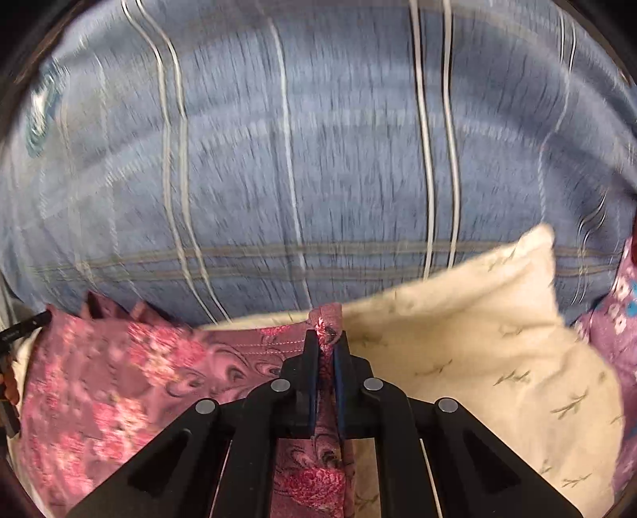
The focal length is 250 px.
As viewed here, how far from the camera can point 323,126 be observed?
90 mm

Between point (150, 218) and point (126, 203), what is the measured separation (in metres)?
0.026

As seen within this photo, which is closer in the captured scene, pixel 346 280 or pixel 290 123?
pixel 290 123

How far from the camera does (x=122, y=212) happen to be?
0.117m

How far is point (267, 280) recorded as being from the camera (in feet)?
0.403

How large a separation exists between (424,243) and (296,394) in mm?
82

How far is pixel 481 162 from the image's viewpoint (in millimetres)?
83

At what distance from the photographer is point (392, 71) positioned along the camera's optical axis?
0.243ft

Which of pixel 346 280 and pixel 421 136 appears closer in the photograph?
pixel 421 136

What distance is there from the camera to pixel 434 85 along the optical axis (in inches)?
2.88

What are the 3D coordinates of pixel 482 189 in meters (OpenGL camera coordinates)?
(0.072, 0.037, -0.088)

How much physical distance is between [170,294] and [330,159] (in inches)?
5.09

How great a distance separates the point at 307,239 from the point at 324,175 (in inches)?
1.18

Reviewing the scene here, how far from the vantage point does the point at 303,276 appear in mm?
118

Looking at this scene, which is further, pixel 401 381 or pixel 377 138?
pixel 401 381

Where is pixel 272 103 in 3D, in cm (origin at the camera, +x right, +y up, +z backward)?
(-2.2, 7.4, -8.8)

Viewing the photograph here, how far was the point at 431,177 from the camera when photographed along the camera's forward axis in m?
0.091
